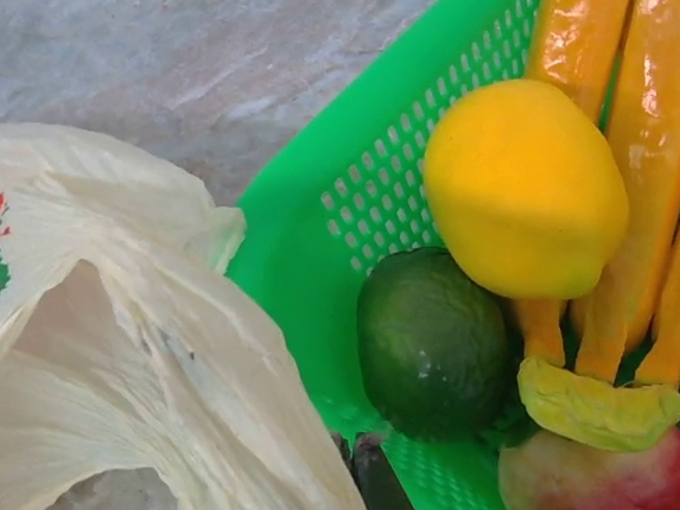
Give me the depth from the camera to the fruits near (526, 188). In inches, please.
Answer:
The depth is 6.7 inches.
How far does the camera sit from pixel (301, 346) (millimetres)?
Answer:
Maybe 187 millimetres.
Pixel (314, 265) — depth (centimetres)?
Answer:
I'd estimate 20.3 centimetres.
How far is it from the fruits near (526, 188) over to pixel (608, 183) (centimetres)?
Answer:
About 2.6 centimetres apart.
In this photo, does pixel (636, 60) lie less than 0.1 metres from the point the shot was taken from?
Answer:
nope
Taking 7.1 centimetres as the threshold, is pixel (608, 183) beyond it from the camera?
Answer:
yep
